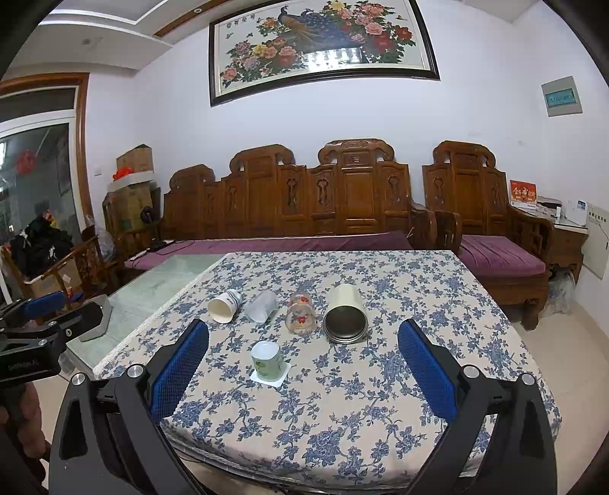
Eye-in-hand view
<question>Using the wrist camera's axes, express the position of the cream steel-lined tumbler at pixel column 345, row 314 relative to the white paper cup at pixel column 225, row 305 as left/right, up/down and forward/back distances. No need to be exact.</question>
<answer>281 mm to the right, 3 mm down and 70 mm back</answer>
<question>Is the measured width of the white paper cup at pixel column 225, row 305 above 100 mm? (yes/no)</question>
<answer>no</answer>
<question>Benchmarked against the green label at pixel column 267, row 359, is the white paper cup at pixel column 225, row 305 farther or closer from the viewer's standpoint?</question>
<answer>farther</answer>
